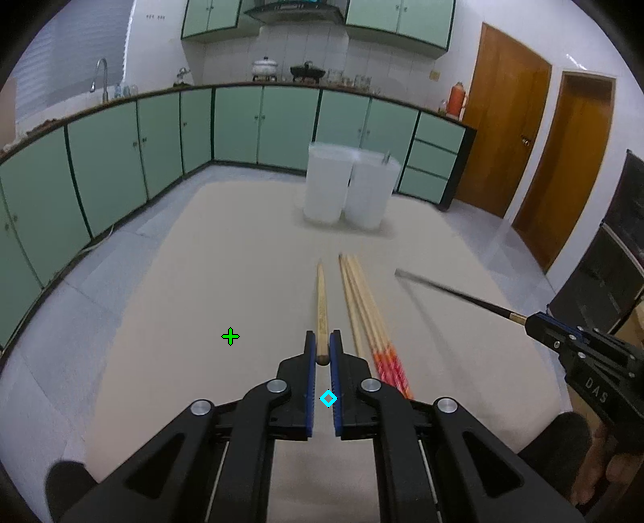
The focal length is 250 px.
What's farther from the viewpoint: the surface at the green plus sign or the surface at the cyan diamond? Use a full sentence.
Checking the surface at the green plus sign against the surface at the cyan diamond, the farther from the camera turns out to be the surface at the green plus sign.
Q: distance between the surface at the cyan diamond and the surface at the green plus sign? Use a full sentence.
The distance from the surface at the cyan diamond to the surface at the green plus sign is 0.114 m.
